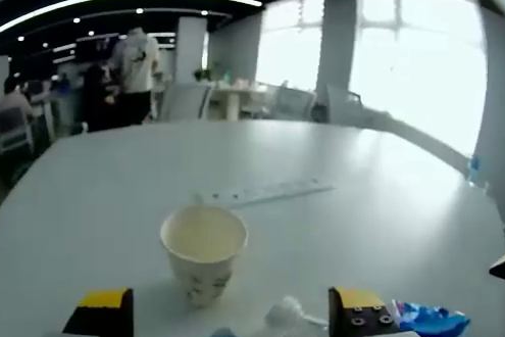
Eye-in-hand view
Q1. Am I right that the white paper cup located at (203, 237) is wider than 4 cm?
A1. yes

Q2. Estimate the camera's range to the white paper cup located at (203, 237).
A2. 19.3 cm

